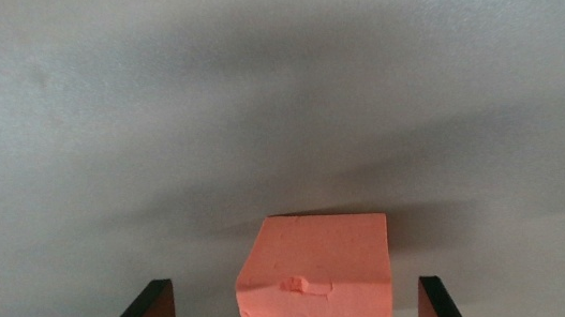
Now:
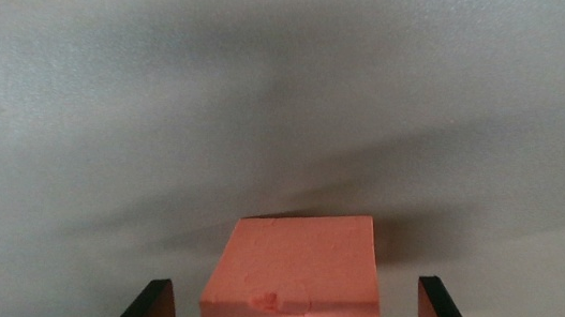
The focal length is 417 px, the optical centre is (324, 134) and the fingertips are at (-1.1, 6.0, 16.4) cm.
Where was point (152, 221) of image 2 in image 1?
[189, 219]
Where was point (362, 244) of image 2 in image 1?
[377, 237]
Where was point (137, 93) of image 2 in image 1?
[177, 106]
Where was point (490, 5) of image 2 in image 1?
[487, 24]
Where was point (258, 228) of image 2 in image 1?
[284, 224]
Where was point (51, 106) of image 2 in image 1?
[102, 118]
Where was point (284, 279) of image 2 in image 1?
[308, 266]
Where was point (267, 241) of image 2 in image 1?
[292, 235]
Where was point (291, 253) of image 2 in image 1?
[313, 245]
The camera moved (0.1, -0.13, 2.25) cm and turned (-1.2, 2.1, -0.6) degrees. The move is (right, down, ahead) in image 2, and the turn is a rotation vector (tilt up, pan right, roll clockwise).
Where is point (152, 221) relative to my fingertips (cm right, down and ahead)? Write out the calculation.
Same point in image 1: (189, 219)
Lens distortion: small
Without the rotation = (189, 219) rotated by (1.2, -2.1, 0.6) degrees = (172, 209)
Shift in x = 172 − 152 = 20 px
Pixels from centre = 172 − 324 = -152 px
Depth = (focal length × move right − pixels from centre × move ahead) / shift = (417 × 0.1 − (-152) × 2.25) / 20 = (41.7 − (-342)) / 20 = 383.7 / 20 = 19.2 cm
Right of the camera = (x − centre x) × depth / focal length = (152 − 324) × 19.2 / 417 = -7.9 cm
Down from the camera = (y − centre y) × depth / focal length = (221 − 134) × 19.2 / 417 = 4.0 cm
From the fingertips = (right, down, depth) − fingertips = (-7.9, 4.0, 19.2) − (-1.1, 6.0, 16.4) = (-6.8, -2.0, 2.8) cm
Between the fingers? no
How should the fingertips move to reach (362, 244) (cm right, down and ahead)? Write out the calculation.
Same point in image 1: (377, 237)
Lens distortion: small
Without the rotation = (377, 237) rotated by (1.2, -2.1, 0.6) degrees = (360, 228)
Shift in y = 228 − 244 = -16 px
Pixels from centre = 228 − 134 = 94 px
Depth = (focal length × move down − pixels from centre × move ahead) / shift = (417 × (-0.13) − 94 × 2.25) / (-16) = (-54.21 − 211.5) / (-16) = -265.71 / (-16) = 16.6 cm
Right of the camera = (x − centre x) × depth / focal length = (362 − 324) × 16.6 / 417 = 1.5 cm
Down from the camera = (y − centre y) × depth / focal length = (244 − 134) × 16.6 / 417 = 4.4 cm
From the fingertips = (right, down, depth) − fingertips = (1.5, 4.4, 16.6) − (-1.1, 6.0, 16.4) = (2.6, -1.6, 0.2) cm
Between the fingers? maybe
